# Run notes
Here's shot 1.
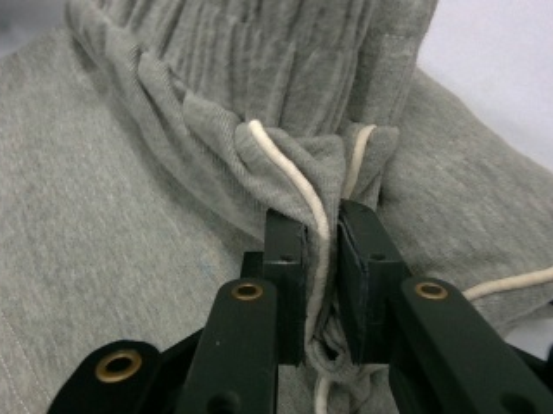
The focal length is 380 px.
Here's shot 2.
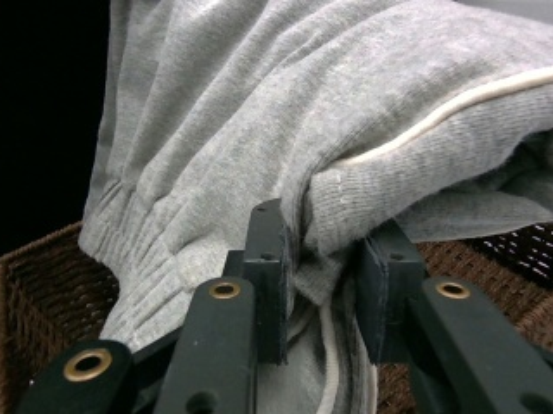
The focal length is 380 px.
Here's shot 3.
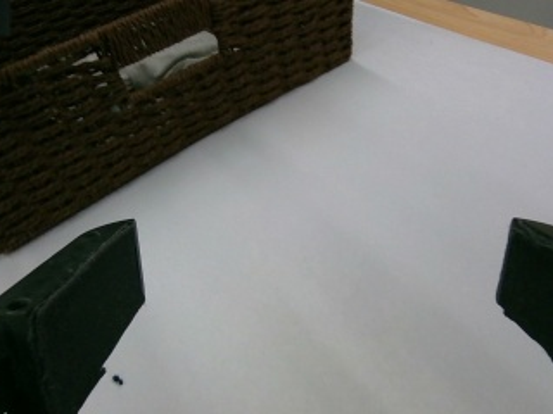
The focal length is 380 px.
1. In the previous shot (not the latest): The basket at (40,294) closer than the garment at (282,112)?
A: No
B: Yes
A
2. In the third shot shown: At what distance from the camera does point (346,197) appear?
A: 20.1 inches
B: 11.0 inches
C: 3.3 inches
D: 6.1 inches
B
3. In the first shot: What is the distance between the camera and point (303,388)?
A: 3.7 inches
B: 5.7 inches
A
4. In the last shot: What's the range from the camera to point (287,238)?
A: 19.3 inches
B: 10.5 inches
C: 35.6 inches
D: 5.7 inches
B
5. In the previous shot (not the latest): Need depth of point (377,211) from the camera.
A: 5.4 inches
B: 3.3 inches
B
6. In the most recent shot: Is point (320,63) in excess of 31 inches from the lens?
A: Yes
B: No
B
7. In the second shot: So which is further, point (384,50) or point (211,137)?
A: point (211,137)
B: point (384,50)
A
